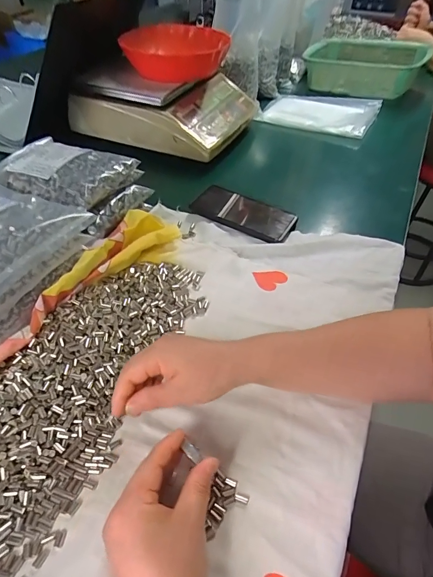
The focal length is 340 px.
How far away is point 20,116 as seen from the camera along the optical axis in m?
0.822

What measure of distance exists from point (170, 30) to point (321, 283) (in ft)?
2.021

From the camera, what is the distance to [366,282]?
18.51 inches

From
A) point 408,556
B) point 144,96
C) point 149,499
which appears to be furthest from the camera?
point 144,96

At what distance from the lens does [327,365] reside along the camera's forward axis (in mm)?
303

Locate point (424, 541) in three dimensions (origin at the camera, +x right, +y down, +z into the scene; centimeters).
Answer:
(24.7, 30.1, 37.2)

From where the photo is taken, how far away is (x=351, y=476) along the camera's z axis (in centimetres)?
28.7

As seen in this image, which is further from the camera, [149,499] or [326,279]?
[326,279]

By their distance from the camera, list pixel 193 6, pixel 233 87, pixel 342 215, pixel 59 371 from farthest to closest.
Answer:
pixel 193 6, pixel 233 87, pixel 342 215, pixel 59 371

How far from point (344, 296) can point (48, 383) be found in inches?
14.50

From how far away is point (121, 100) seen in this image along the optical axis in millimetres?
684

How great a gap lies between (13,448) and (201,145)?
574mm

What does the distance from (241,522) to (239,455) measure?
0.186ft

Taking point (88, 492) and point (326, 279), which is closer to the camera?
point (88, 492)

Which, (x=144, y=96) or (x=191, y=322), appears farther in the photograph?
(x=144, y=96)

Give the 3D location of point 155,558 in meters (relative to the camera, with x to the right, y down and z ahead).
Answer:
(-0.037, 0.166, 0.189)

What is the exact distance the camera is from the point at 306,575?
9.21 inches

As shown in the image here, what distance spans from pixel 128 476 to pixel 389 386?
25.4 cm

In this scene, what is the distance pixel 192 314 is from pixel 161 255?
0.120 m

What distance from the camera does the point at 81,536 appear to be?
0.823ft

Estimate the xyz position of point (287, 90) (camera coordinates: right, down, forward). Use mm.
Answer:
(197, -539, 1048)

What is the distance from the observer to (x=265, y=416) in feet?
1.073

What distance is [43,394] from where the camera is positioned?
1.051ft
